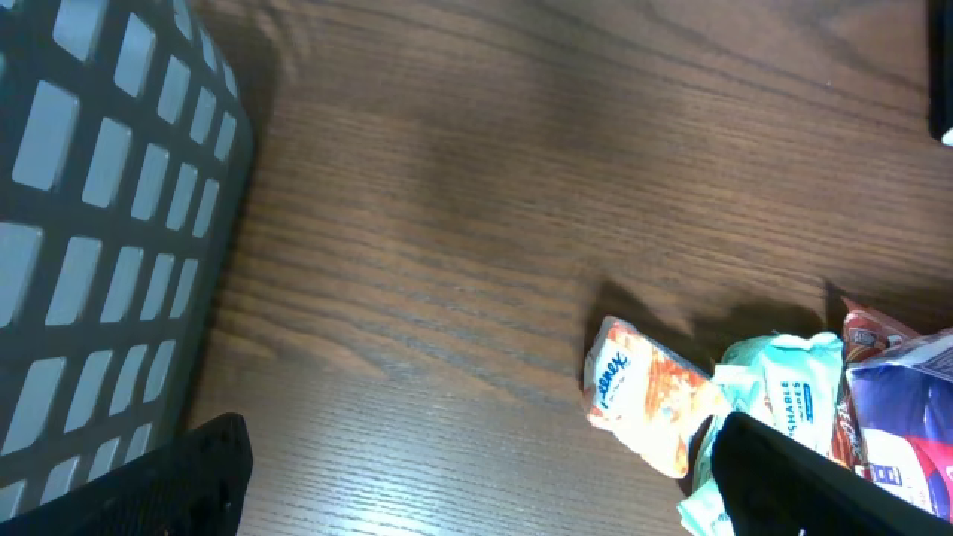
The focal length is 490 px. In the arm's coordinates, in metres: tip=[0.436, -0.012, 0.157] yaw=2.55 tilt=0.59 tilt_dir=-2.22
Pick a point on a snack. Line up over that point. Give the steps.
Snack: pixel (649, 395)
Spot straight below the gripper: (467, 373)
Gap right in the picture: about 0.082 m
Gap up in the picture: about -0.006 m
Picture right, in the arm's axes = (cos(yaw), sin(yaw)) = (cos(2.55), sin(2.55)) = (-0.830, 0.558)
Picture up, in the arm's axes = (-sin(yaw), cos(yaw)) = (-0.558, -0.830)
Move = gap right * picture right + gap up * picture up = 0.082 * (-0.830, 0.558) + (-0.006) * (-0.558, -0.830) = (-0.065, 0.051) m
Target = tip + move = (0.436, -0.012) + (-0.065, 0.051) = (0.371, 0.039) m
Length of the move = sqrt((-0.065)^2 + 0.051^2) = 0.083 m
Lined up to begin with (within 0.02 m)? 0.083 >= 0.02, so no
